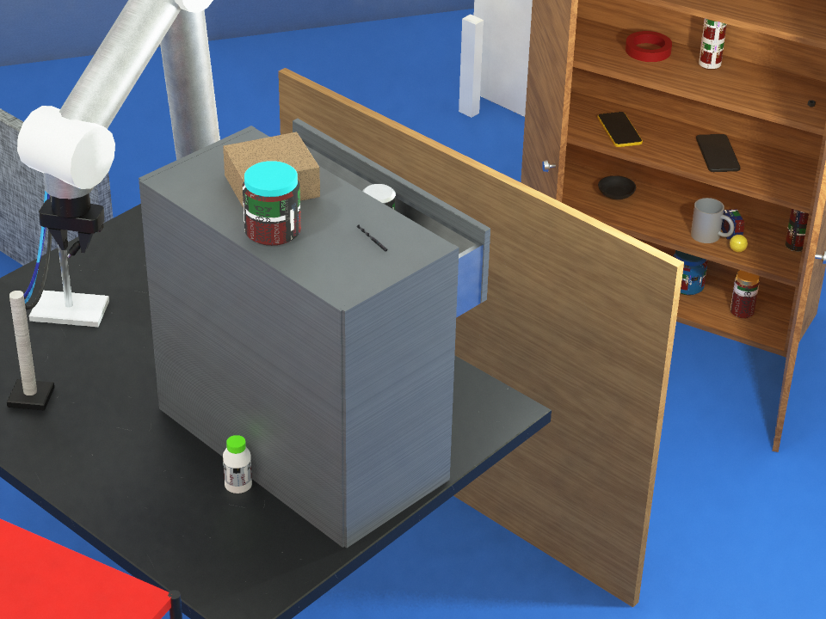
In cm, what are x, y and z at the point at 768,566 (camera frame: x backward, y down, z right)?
(-382.5, 54.9, 75.8)

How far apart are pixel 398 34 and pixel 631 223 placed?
1510mm

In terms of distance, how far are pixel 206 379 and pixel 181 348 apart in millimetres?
66

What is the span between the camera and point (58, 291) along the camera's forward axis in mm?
3303

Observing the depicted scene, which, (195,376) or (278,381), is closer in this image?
(278,381)

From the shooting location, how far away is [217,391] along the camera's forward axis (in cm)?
289.1

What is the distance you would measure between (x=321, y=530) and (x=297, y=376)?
0.289m

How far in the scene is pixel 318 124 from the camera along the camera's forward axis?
3719mm

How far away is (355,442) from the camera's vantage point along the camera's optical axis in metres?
2.693

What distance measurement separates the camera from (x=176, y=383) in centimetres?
298.0

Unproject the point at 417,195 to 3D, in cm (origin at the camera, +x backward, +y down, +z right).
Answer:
(-280.1, -17.8, 0.7)

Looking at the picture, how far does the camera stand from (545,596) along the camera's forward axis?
374.5 centimetres

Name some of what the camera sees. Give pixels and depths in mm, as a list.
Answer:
- bottle (237, 465): 2866 mm

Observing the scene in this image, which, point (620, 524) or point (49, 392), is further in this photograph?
point (620, 524)

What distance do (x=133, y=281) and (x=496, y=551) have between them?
40.49 inches

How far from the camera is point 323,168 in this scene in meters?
2.940

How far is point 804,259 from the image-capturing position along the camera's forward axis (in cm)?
422.1

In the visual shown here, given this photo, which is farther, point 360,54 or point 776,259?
point 360,54
